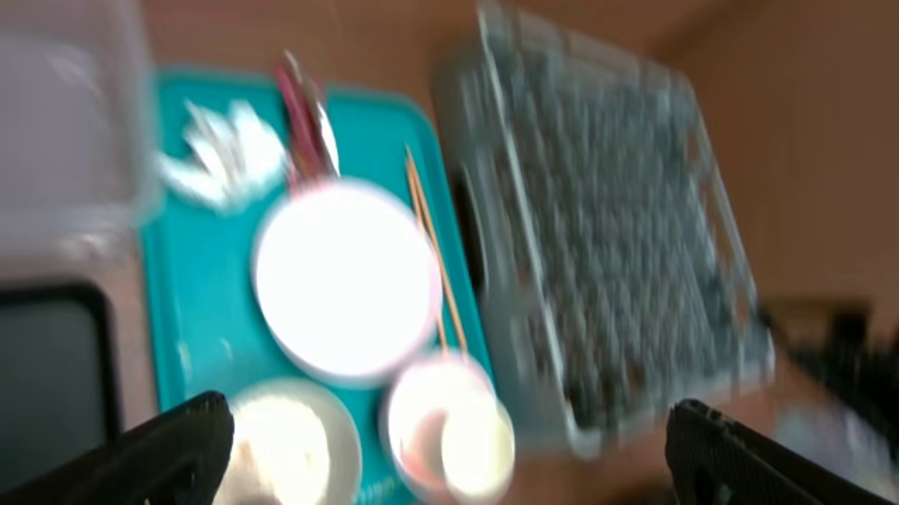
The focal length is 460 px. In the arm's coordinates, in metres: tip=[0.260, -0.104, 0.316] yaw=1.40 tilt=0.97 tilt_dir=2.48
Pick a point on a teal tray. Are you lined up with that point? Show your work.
Teal tray: at (217, 352)
Where the gripper would land if it went straight down: (207, 417)
Offset right in the image ≈ -0.001 m
Offset up in the image ≈ 0.048 m
Image right, in the arm's axes = (cos(yaw), sin(yaw)) = (cos(1.40), sin(1.40)) = (0.170, 0.985)
Image up, in the arm's axes = (-sin(yaw), cos(yaw)) = (-0.985, 0.170)
Move = offset right × image right + offset up × image up = -0.001 × (0.170, 0.985) + 0.048 × (-0.985, 0.170) = (-0.047, 0.007) m
Target = tip + move = (0.260, -0.104) + (-0.047, 0.007) = (0.213, -0.097) m
Distance to move = √((-0.047)² + 0.007²) = 0.048 m
Lined up (within 0.02 m)? 0.048 ≥ 0.02, so no
